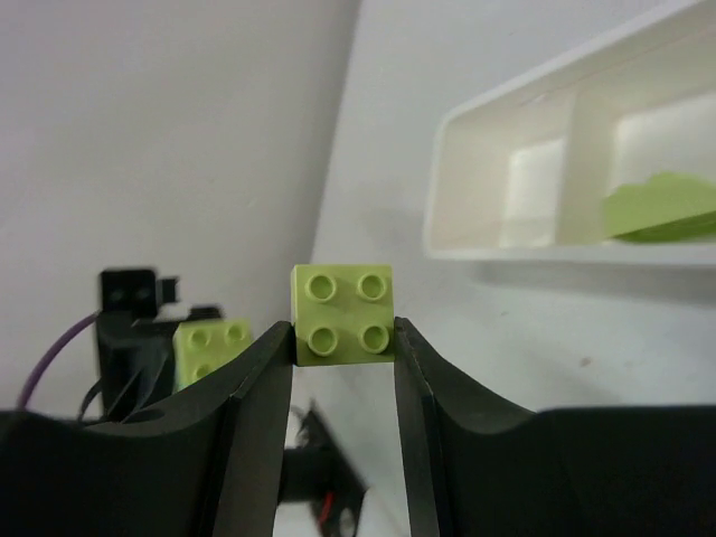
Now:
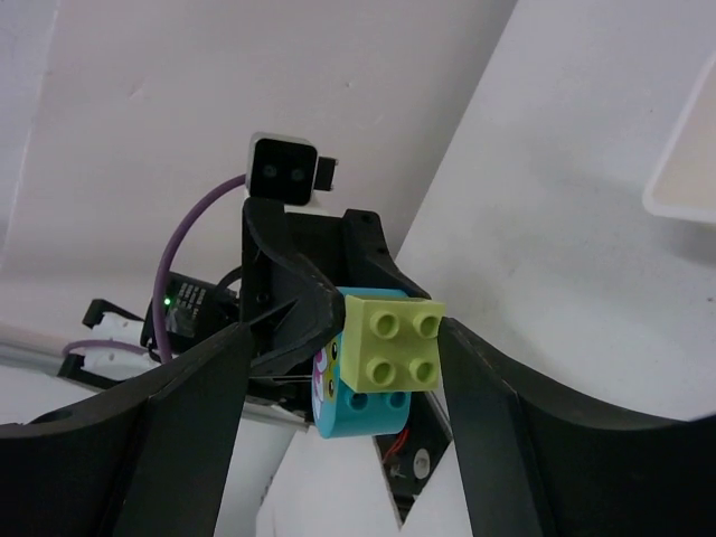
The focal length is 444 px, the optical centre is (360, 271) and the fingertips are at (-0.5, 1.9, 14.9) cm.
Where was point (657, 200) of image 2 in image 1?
[434, 247]
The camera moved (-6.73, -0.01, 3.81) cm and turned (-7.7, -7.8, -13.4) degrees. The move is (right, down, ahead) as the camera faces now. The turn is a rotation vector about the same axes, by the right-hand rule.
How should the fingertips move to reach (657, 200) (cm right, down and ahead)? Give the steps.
In image 1: (434, 247)
Lens distortion: small
Without the rotation = (434, 247) rotated by (7.7, 7.8, 13.4) degrees = (510, 211)
Shift in x = 510 - 657 = -147 px
Pixels from centre = 510 - 360 = 150 px
Depth = (focal length * move right - pixels from centre * move ahead) / shift = (444 * (-6.73) - 150 * 3.81) / (-147) = (-2988.12 - 571.5) / (-147) = -3559.62 / (-147) = 24.2 cm
Right of the camera ≈ 16.4 cm
Down from the camera ≈ -3.9 cm
From the fingertips = (right, down, depth) - fingertips = (16.4, -3.9, 24.2) - (-0.5, 1.9, 14.9) = (16.9, -5.8, 9.3) cm
Between the fingers? no
